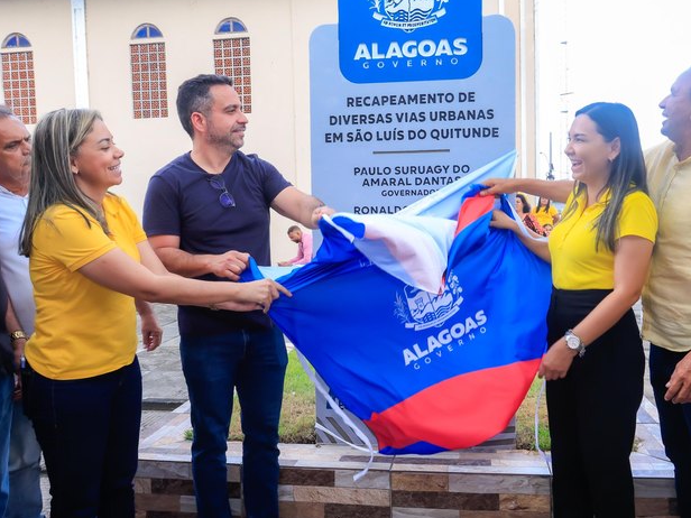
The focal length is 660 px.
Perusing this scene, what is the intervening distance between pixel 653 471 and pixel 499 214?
1.27 m

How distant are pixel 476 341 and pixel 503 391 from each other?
0.23 metres

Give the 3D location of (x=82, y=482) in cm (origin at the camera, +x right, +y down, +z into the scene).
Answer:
(-87, 74, 222)

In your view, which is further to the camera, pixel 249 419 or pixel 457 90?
pixel 457 90

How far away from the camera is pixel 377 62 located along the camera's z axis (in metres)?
3.37

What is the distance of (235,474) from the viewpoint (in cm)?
295

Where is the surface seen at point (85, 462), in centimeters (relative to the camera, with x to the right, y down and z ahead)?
(-86, 67, 221)

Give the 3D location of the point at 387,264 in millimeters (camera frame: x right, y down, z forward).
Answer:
(160, 19, 2476)

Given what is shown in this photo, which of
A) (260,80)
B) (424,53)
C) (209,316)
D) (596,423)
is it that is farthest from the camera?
(260,80)

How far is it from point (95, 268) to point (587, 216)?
5.45ft

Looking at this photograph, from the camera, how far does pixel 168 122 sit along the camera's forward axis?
14.4 metres

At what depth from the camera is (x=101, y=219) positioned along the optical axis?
88.4 inches

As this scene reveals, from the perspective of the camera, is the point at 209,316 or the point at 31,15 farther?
the point at 31,15

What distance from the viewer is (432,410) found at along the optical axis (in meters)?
2.59

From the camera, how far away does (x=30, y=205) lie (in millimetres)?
2183

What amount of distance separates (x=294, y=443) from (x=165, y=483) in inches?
26.3

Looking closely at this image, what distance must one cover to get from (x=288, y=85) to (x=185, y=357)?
1180cm

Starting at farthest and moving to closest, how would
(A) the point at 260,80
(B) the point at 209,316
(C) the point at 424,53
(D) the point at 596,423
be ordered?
(A) the point at 260,80, (C) the point at 424,53, (B) the point at 209,316, (D) the point at 596,423

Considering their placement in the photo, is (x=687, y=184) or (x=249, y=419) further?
(x=249, y=419)

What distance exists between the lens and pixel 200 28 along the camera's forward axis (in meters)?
14.1

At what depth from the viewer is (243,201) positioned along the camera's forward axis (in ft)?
9.40

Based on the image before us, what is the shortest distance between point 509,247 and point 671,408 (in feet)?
2.90

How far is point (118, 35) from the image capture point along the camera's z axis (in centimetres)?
1452
